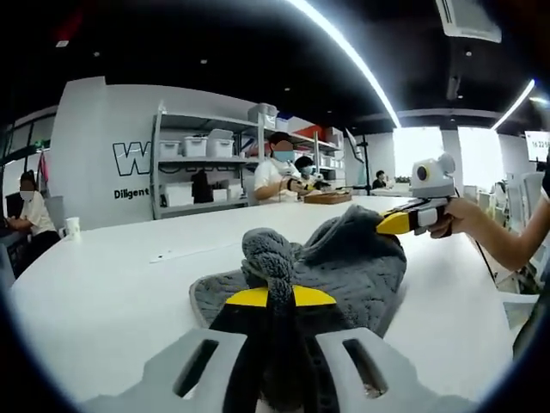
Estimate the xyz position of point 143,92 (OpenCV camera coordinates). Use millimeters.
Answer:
(-1993, -1684, 1747)

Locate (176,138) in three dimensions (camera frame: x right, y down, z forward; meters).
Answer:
(-1.470, -0.970, 2.218)

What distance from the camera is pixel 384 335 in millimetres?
124

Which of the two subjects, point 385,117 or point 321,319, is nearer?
point 321,319

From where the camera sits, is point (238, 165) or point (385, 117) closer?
point (238, 165)

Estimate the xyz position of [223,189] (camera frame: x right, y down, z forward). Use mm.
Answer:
(-793, -239, 2578)

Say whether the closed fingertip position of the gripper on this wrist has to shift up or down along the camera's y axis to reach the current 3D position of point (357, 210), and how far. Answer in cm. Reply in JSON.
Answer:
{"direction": "up", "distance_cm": 4.5}

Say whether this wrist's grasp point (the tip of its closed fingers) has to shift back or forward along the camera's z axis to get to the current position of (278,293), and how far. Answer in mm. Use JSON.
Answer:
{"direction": "back", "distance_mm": 29}

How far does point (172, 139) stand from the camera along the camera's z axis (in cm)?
216.7

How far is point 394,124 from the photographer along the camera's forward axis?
434.3cm

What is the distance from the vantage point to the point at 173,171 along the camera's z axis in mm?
2295

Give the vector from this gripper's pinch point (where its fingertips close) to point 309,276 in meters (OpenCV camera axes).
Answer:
(0.034, 0.020, 0.046)

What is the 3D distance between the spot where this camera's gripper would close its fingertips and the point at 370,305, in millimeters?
98

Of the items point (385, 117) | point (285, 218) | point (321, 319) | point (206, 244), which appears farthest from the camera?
point (385, 117)

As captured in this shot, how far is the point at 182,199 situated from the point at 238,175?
3.986ft

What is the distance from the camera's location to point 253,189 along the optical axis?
1.580 meters

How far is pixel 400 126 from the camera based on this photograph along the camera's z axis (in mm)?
4223

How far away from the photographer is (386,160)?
15.654 feet

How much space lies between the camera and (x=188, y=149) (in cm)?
188.2

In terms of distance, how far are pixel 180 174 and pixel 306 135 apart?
124.62 inches

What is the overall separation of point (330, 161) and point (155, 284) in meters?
4.366

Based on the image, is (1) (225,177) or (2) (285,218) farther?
(1) (225,177)

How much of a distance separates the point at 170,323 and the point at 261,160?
2546mm

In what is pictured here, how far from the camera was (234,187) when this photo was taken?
2.676 m

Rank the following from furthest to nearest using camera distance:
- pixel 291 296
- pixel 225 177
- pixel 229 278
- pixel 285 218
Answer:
1. pixel 225 177
2. pixel 285 218
3. pixel 229 278
4. pixel 291 296

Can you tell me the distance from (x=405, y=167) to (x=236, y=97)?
485.6 cm

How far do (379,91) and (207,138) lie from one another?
10.143 feet
